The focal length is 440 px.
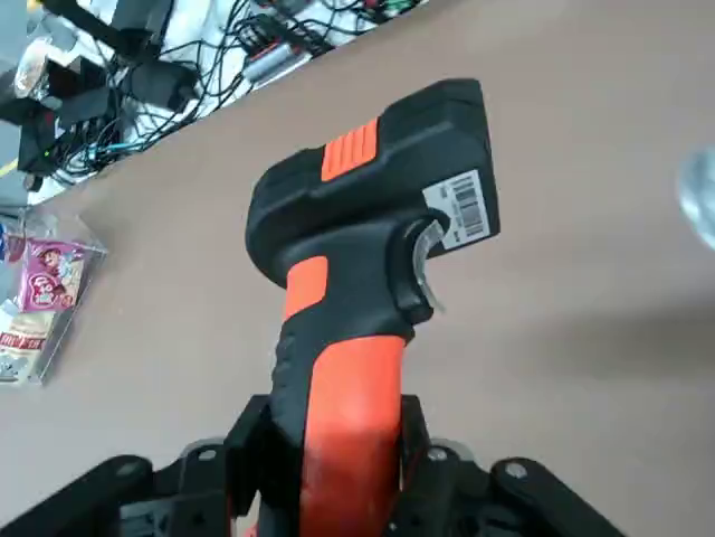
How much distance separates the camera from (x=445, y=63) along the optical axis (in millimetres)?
535

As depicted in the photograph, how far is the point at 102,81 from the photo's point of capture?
1.021m

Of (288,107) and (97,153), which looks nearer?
(288,107)

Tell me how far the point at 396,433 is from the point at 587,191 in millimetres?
394

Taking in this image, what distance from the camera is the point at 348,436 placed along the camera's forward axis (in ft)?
0.389

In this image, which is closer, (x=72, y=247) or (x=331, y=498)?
(x=331, y=498)

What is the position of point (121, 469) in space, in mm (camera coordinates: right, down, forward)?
(-55, 45, 99)

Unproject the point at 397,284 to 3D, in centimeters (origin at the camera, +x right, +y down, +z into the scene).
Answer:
(1.1, 0.3, 13.2)

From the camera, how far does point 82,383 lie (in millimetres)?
794

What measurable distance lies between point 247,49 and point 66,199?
1.741 feet

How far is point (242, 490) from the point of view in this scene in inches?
4.48

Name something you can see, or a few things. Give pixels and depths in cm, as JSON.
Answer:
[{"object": "scanner", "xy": [369, 270], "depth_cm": 13.6}]

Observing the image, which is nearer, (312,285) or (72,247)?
(312,285)

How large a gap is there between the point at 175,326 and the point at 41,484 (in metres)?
0.438

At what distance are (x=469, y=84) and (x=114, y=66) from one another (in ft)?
3.708

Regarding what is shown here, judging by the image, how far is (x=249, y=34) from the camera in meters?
0.775

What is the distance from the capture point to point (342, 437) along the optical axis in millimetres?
119

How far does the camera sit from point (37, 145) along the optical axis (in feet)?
3.547
